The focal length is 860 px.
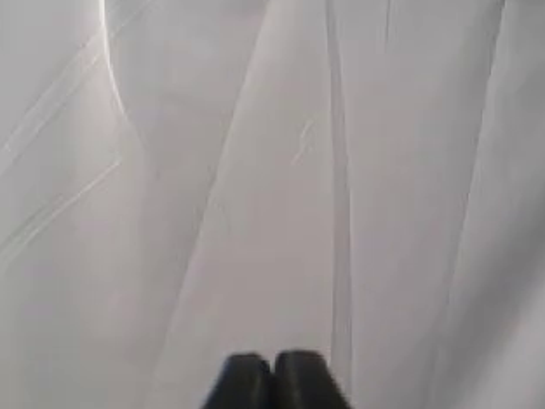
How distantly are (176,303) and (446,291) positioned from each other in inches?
10.65

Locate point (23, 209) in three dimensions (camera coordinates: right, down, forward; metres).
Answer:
(-0.242, 0.005, 0.836)

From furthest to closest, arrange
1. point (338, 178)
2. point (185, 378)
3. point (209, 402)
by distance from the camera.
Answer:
point (338, 178) > point (185, 378) > point (209, 402)

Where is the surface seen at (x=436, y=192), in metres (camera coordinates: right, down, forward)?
(0.171, -0.013, 0.895)

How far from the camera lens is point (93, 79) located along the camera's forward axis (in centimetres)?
88.6

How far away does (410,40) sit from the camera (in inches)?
37.24

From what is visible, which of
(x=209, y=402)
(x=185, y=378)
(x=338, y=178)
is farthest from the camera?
(x=338, y=178)

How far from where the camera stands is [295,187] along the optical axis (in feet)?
2.878

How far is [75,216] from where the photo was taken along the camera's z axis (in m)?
0.840

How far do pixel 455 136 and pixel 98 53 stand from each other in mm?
388

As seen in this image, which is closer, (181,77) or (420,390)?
(420,390)

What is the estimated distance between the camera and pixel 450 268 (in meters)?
0.874

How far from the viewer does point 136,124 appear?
87.6cm

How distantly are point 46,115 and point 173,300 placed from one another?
229 millimetres

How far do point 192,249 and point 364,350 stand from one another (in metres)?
0.195

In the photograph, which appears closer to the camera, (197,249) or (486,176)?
(197,249)

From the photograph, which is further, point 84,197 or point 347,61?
point 347,61

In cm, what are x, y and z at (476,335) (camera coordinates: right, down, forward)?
(20.3, 13.0, 85.8)

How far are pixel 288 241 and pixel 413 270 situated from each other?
13.1 centimetres

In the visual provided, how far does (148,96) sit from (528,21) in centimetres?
43.6

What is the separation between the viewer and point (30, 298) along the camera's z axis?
0.813 meters

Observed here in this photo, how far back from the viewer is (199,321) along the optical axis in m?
0.826

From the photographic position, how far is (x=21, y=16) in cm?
89.6
